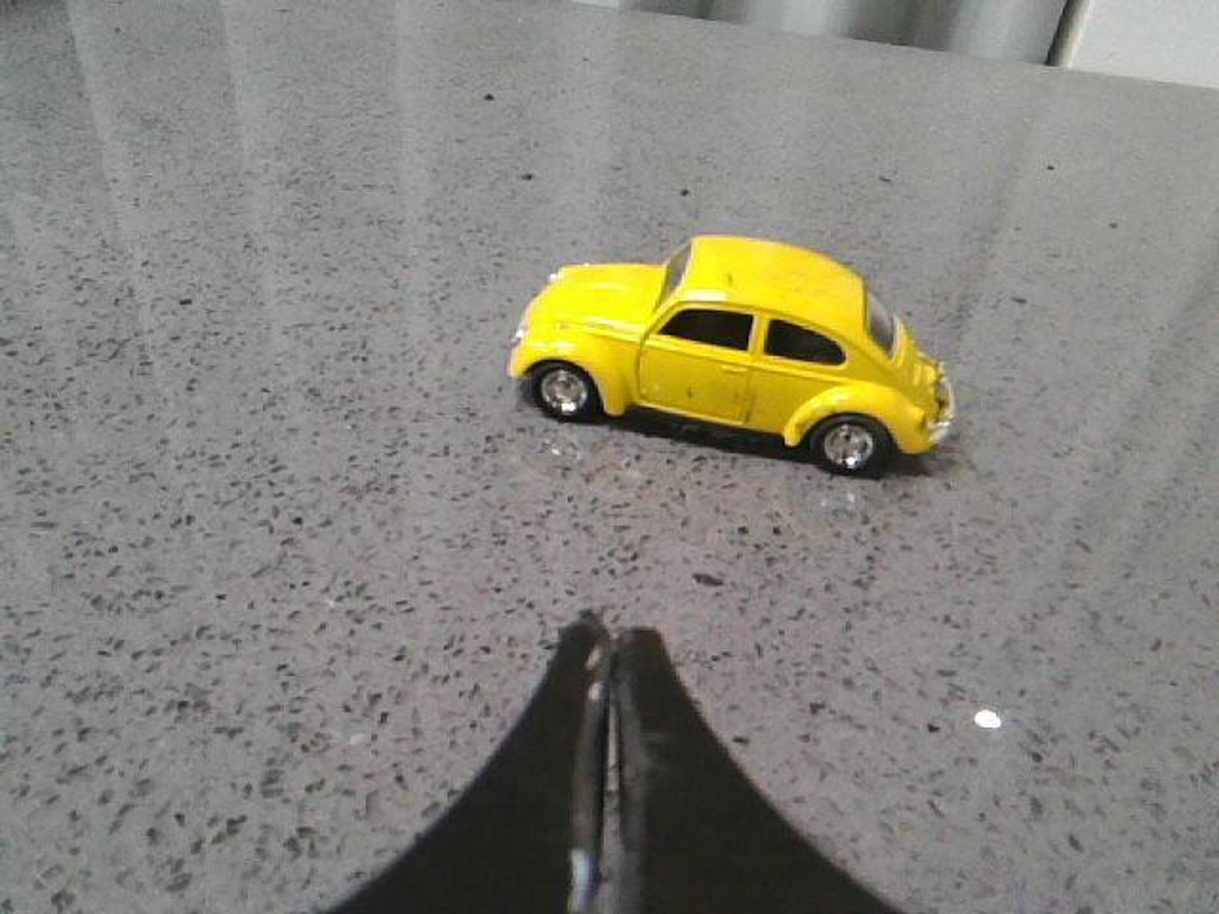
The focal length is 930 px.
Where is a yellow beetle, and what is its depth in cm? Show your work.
Pixel: (755, 334)
Endpoints: (530, 304), (949, 384)
Span in the image = √((949 - 530)² + (384 - 304)²) = 427 px
Real span ≈ 10.5 cm
Distance = focal length · real span / span in the image = 930 · 10.5 / 427 = 22.9 cm
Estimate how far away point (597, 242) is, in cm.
31.3
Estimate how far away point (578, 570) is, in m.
0.189
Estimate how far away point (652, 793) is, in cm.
7.7
